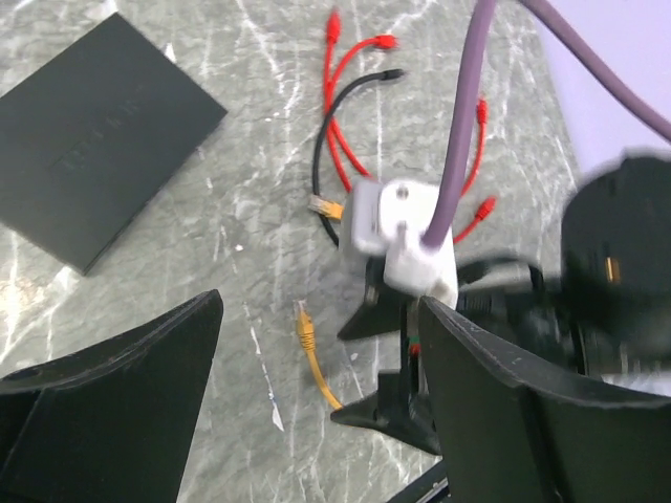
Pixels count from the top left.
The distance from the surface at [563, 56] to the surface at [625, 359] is 66 centimeters.
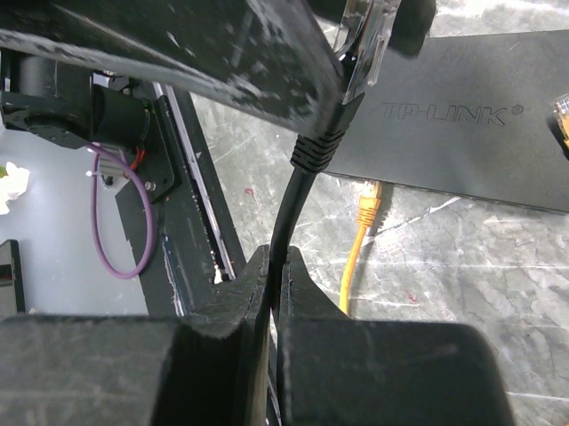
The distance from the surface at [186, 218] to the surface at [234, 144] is 10 centimeters.
